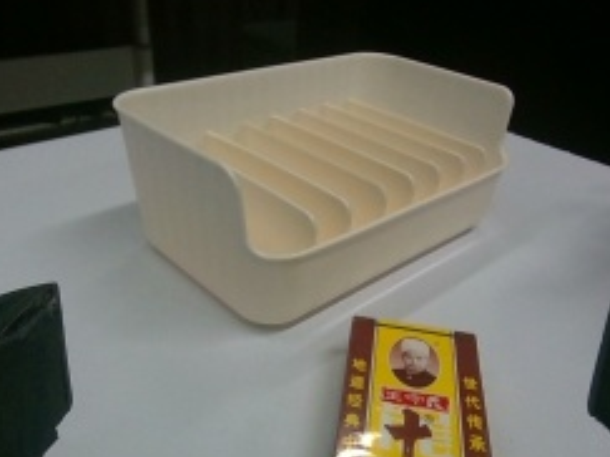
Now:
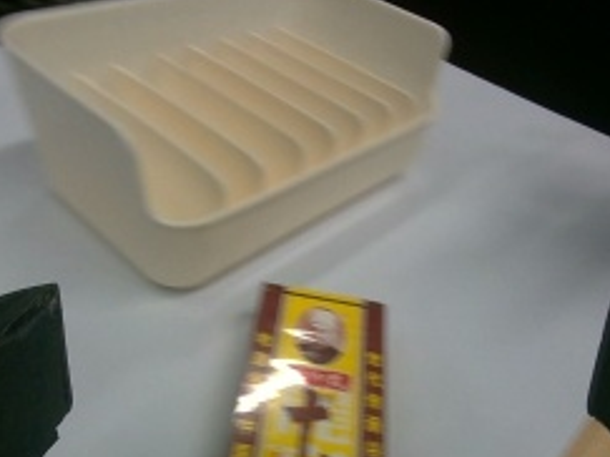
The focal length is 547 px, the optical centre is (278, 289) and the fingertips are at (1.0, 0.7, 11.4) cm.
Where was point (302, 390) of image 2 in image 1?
[402, 411]
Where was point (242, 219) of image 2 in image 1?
[333, 255]
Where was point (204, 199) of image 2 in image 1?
[297, 238]
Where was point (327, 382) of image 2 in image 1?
[426, 404]
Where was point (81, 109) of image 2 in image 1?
[191, 154]
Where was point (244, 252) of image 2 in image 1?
[333, 292]
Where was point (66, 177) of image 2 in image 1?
[165, 226]
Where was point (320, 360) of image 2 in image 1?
[416, 384]
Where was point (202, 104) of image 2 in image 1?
[287, 160]
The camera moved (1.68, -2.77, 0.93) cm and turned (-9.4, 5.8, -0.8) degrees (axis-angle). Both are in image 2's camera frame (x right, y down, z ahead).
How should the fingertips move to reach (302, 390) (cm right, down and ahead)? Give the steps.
Match in image 1: (402, 411)
Lens distortion: small
Without the rotation = (402, 411) rotated by (9.4, -5.8, 0.8) degrees = (342, 319)
Shift in y = 319 − 390 = -71 px
Pixels from centre = 319 − 289 = 30 px
Depth = (focal length × move down − pixels from centre × move ahead) ÷ shift = (547 × (-2.77) − 30 × 0.93) ÷ (-71) = (-1515.19 − 27.9) ÷ (-71) = -1543.09 ÷ (-71) = 21.7 cm
Right of the camera = (x − centre x) × depth ÷ focal length = (302 − 278) × 21.7 ÷ 547 = 1.0 cm
Down from the camera = (y − centre y) × depth ÷ focal length = (390 − 289) × 21.7 ÷ 547 = 4.0 cm
From the fingertips = (right, down, depth) − fingertips = (1.0, 4.0, 21.7) − (1.0, 0.7, 11.4) = (0.0, 3.3, 10.3) cm
Between the fingers? no
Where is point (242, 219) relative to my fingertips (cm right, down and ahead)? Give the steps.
Match in image 1: (333, 255)
Lens distortion: small
Without the rotation = (333, 255) rotated by (9.4, -5.8, 0.8) degrees = (279, 164)
Shift in y = 164 − 219 = -55 px
Pixels from centre = 164 − 289 = -125 px
Depth = (focal length × move down − pixels from centre × move ahead) ÷ shift = (547 × (-2.77) − (-125) × 0.93) ÷ (-55) = (-1515.19 − (-116.25)) ÷ (-55) = -1398.94 ÷ (-55) = 25.4 cm
Right of the camera = (x − centre x) × depth ÷ focal length = (242 − 278) × 25.4 ÷ 547 = -1.7 cm
Down from the camera = (y − centre y) × depth ÷ focal length = (219 − 289) × 25.4 ÷ 547 = -3.3 cm
From the fingertips = (right, down, depth) − fingertips = (-1.7, -3.3, 25.4) − (1.0, 0.7, 11.4) = (-2.7, -4.0, 14.0) cm
Between the fingers? no
